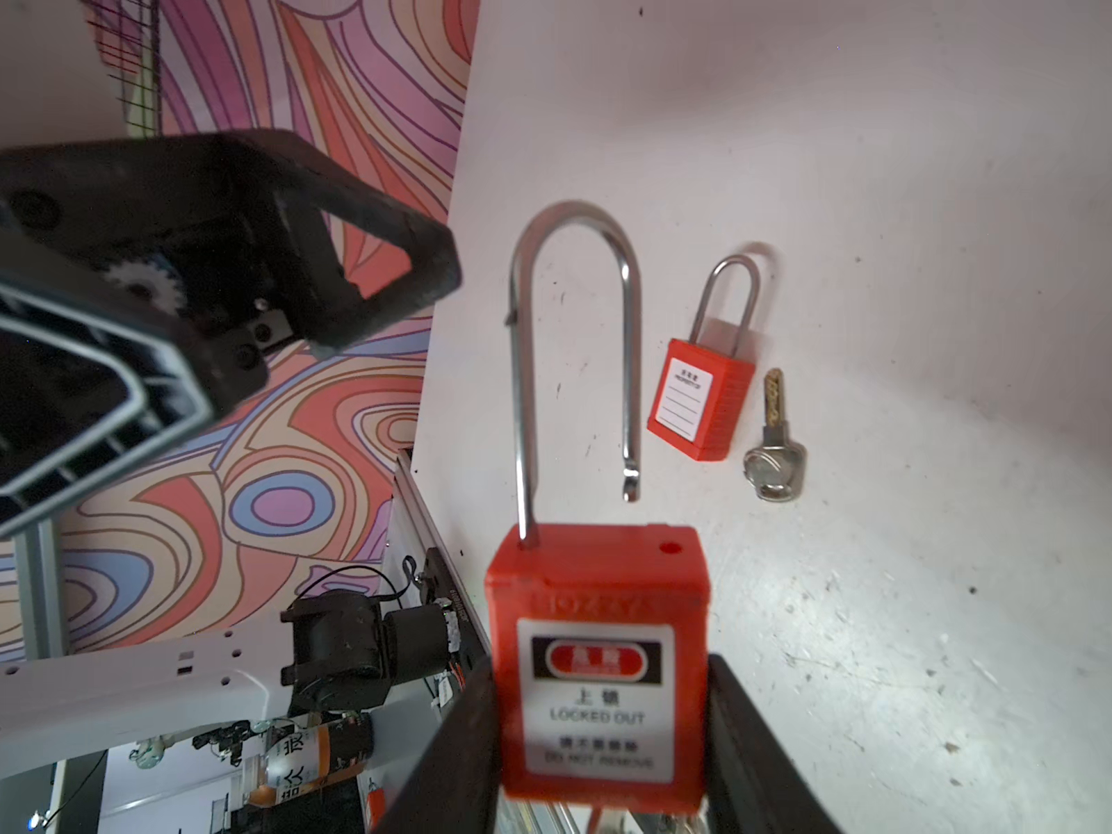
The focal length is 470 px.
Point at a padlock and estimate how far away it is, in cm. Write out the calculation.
Location: (707, 380)
Opposite edges: (681, 450), (745, 255)
Size in the image = √((745 − 681)² + (450 − 255)²) = 205 px
Actual size ≈ 9.0 cm
Depth = focal length × actual size ÷ size in the image = 470 × 9.0 ÷ 205 = 20.6 cm
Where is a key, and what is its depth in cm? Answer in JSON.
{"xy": [776, 461], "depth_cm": 19.6}
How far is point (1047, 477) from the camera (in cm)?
13.3
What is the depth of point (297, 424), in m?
0.628
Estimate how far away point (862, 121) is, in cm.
17.8
